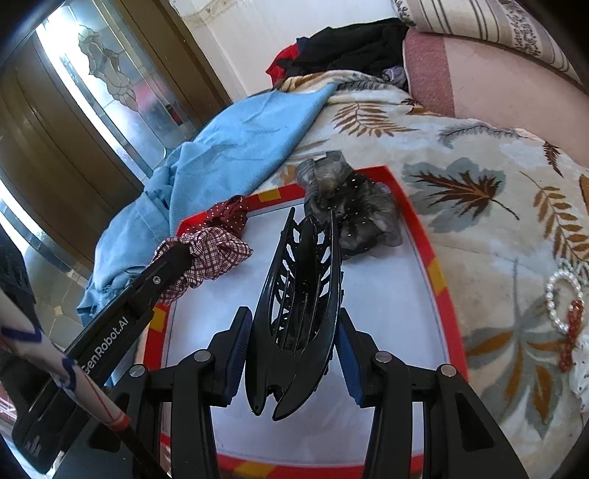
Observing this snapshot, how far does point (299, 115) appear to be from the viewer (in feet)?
1.293

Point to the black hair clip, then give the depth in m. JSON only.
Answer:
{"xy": [298, 306], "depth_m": 0.109}

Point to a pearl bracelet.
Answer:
[564,291]

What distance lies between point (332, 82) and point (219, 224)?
44.6 centimetres

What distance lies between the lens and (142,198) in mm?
343

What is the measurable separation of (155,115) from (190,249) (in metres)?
0.927

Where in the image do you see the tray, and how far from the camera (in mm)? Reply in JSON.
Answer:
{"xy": [439, 281], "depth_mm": 133}

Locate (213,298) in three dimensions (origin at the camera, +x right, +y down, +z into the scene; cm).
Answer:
(-8.2, 5.8, 21.3)

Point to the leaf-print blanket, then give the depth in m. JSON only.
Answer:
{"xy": [479, 206], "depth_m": 0.181}

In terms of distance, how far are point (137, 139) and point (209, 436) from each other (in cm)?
100.1

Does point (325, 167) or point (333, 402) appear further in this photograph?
point (325, 167)

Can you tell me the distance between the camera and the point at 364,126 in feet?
1.123

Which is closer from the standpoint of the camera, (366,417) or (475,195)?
(366,417)

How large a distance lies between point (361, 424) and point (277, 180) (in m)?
0.298

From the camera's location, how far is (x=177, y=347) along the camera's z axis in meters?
0.190

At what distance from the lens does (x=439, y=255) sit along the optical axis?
170 mm

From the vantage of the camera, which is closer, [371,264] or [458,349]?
[458,349]

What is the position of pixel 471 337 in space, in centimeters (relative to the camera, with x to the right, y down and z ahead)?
(13.6, 7.1, 12.0)

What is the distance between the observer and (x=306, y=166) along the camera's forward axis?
6.75 inches

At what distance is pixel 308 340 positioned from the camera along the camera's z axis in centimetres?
9.5

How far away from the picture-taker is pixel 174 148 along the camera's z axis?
32.89 inches
